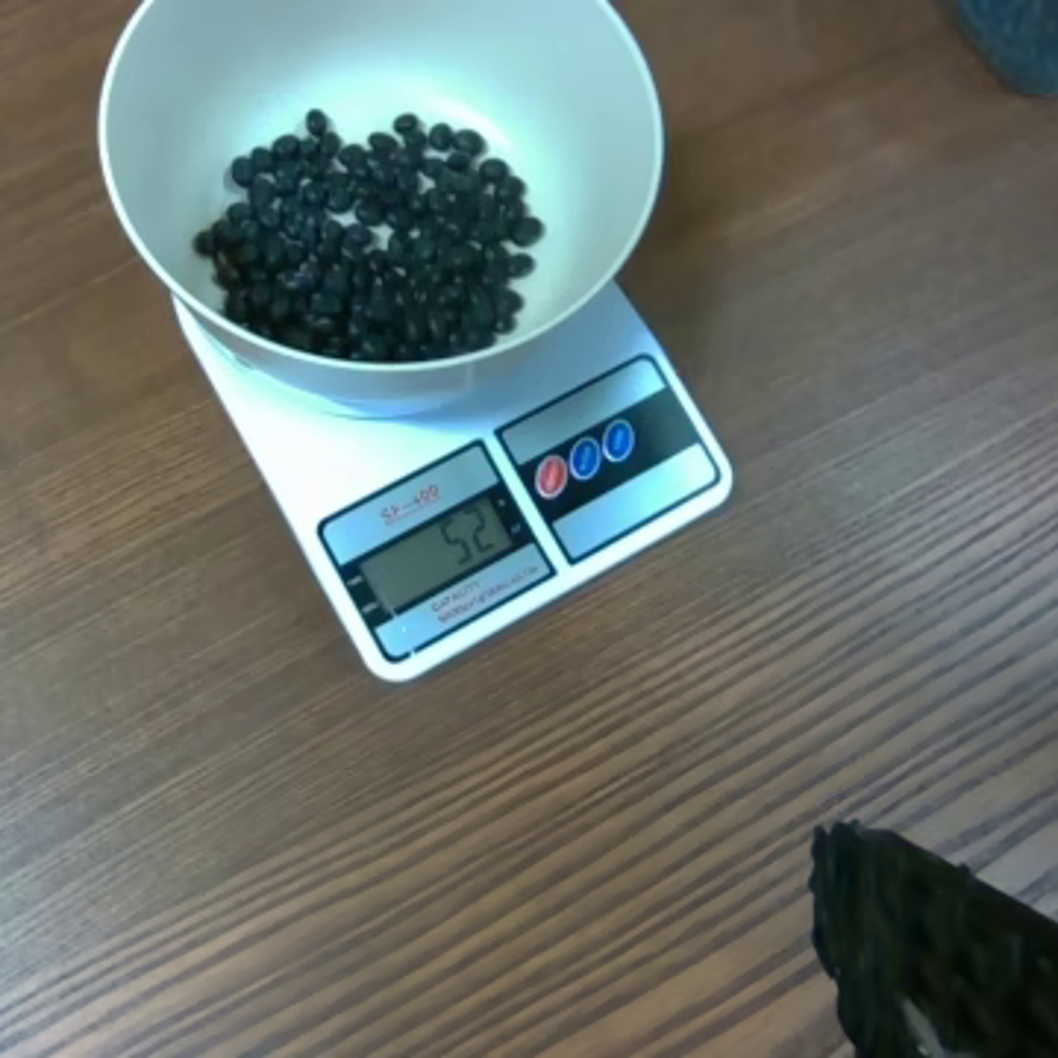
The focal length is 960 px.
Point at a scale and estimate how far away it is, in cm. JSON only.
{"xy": [474, 504], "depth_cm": 33.5}
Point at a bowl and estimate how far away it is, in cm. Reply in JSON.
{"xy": [521, 72], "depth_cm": 33.1}
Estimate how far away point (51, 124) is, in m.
0.393
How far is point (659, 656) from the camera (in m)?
0.345
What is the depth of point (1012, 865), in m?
0.331
